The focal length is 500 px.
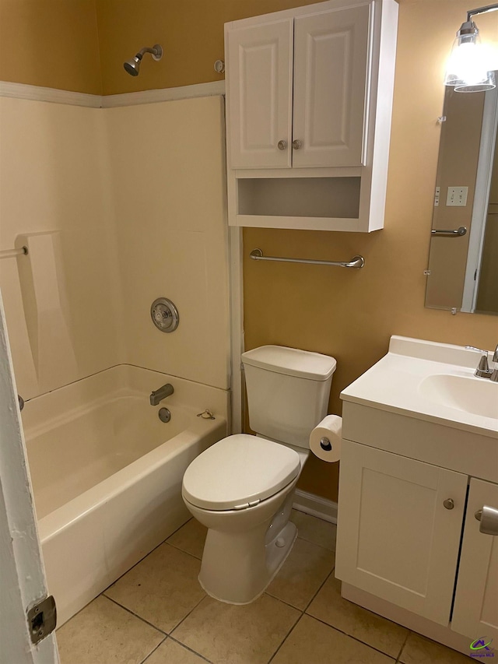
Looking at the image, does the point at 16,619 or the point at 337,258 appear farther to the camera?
the point at 337,258

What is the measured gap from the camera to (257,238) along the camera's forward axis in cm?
212

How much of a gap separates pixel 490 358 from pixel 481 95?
0.84 meters

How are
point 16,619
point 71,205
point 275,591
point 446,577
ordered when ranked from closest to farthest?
point 16,619
point 446,577
point 275,591
point 71,205

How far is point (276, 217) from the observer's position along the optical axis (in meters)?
1.84

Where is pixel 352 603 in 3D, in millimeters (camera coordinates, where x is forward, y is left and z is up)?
(1815, -375, -980)

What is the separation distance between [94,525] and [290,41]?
5.81 ft

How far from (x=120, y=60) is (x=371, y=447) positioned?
6.50 feet

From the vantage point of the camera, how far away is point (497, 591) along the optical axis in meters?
1.42

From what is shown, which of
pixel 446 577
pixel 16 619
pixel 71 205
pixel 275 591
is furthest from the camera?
pixel 71 205

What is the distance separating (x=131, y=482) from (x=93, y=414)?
69cm

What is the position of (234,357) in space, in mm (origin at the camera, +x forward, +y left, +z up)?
(2303, 66, -118)

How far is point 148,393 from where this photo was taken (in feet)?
8.56

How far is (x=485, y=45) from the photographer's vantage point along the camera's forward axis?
150cm

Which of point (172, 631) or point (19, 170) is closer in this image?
point (172, 631)

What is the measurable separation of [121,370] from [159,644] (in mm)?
1347

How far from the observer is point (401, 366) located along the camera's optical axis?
1.76 metres

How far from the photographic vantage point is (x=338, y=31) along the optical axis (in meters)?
1.55

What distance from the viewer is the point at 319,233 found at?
195cm

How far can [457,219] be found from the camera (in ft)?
5.49

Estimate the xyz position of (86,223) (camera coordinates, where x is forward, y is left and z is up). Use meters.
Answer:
(2.38, 0.77, 0.52)

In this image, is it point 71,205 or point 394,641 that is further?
point 71,205

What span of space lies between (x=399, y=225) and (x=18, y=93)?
158 centimetres
